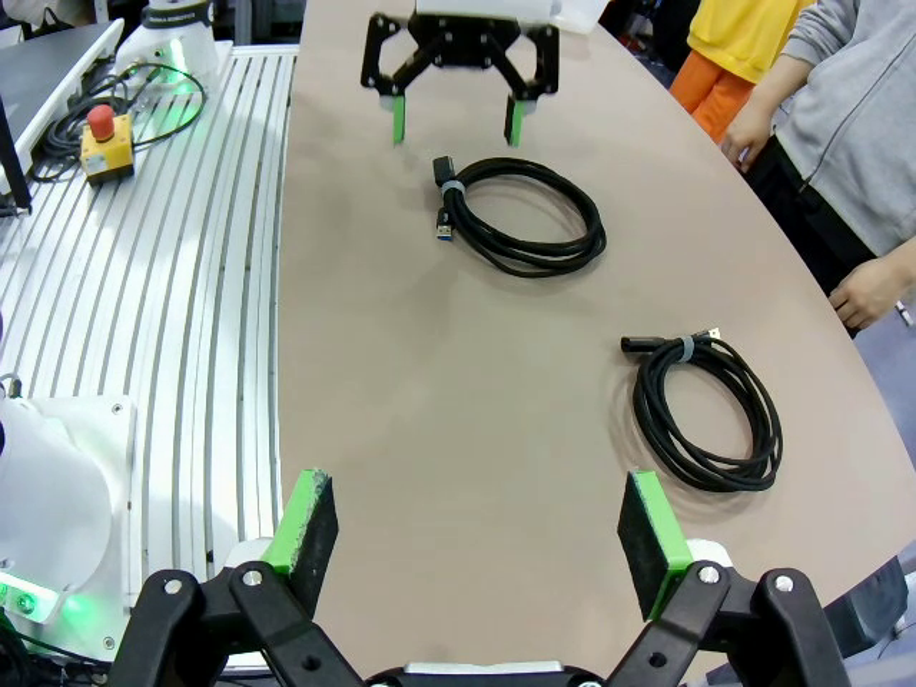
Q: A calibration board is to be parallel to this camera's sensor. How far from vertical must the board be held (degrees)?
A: 52
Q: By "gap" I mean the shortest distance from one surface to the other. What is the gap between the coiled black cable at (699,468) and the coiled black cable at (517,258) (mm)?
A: 72
